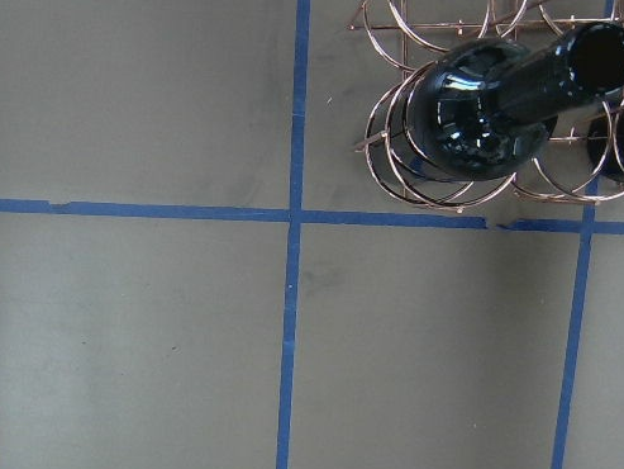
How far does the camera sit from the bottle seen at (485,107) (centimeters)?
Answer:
27.3 cm
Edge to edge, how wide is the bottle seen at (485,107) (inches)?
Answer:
2.2 in
